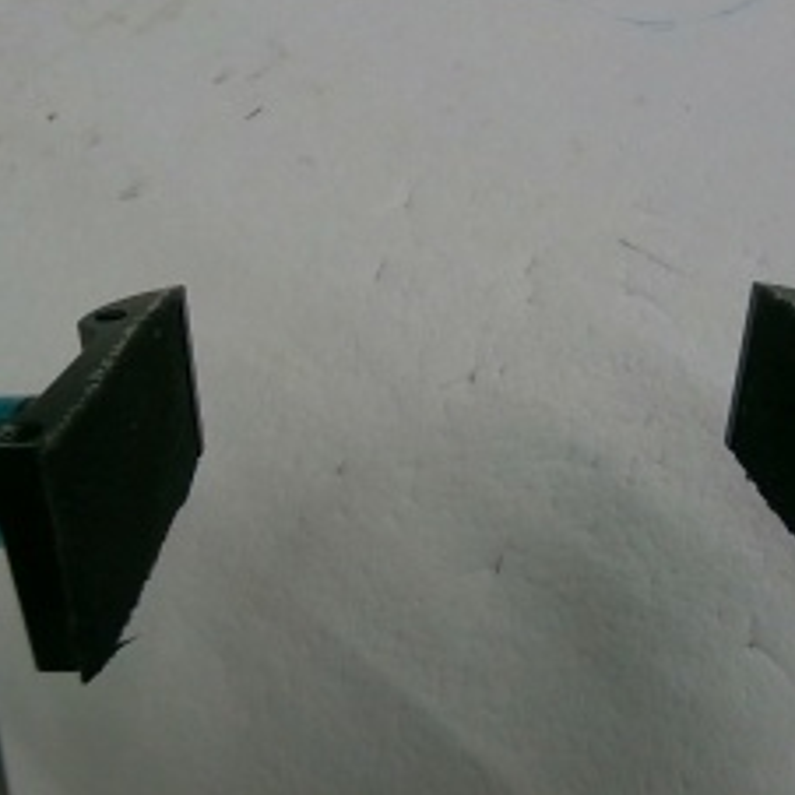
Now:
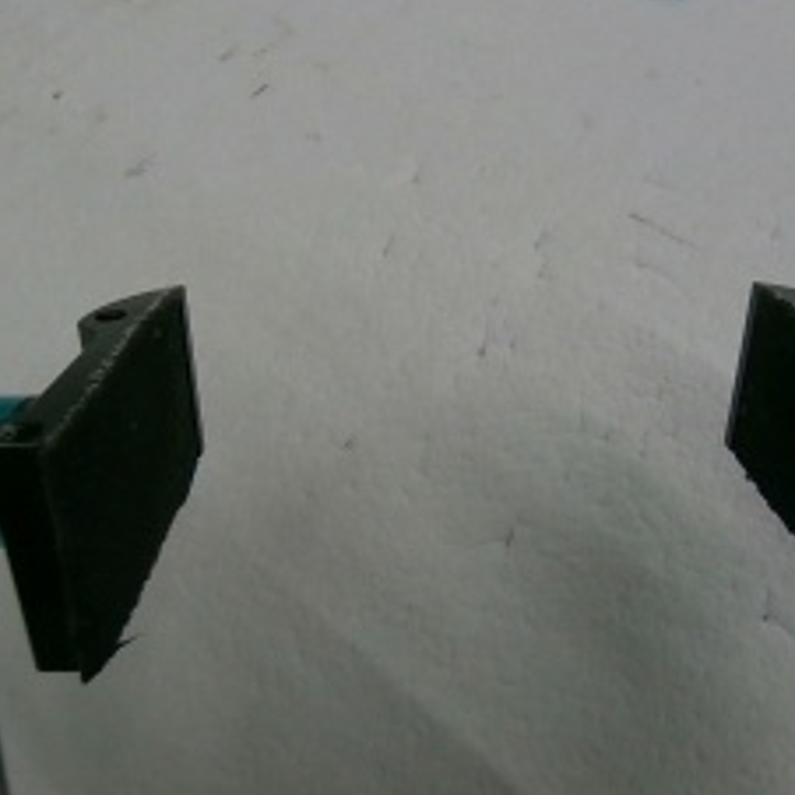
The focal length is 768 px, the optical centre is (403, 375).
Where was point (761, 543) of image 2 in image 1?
[747, 570]
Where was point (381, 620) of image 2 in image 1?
[371, 648]
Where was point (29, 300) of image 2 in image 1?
[23, 324]
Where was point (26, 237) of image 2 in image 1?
[20, 260]
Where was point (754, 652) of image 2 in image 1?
[739, 680]
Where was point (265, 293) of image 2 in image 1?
[258, 318]
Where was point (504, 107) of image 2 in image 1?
[496, 132]
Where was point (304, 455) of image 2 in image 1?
[295, 481]
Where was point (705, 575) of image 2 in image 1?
[691, 602]
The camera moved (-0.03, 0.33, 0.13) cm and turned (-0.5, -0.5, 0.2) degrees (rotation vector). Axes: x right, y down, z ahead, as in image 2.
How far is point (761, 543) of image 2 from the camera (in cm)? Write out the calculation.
Same point in image 1: (747, 570)
Lens distortion: small
Corrected for the turn = (747, 570) rotated by (0.5, 0.5, -0.2) degrees = (755, 562)
Shift in y = 562 - 543 = 19 px
Pixels from centre = 562 - 375 = 187 px
Depth = (focal length · move down - pixels from centre · move ahead) / shift = (768 · 0.33 - 187 · 0.13) / 19 = (253.44 - 24.31) / 19 = 229.13 / 19 = 12.1 cm
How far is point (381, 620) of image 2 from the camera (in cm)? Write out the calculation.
Same point in image 1: (371, 648)
Lens distortion: small
Corrected for the turn = (371, 648) rotated by (0.5, 0.5, -0.2) degrees = (379, 640)
Shift in y = 640 - 620 = 20 px
Pixels from centre = 640 - 375 = 265 px
Depth = (focal length · move down - pixels from centre · move ahead) / shift = (768 · 0.33 - 265 · 0.13) / 20 = (253.44 - 34.45) / 20 = 218.99 / 20 = 10.9 cm
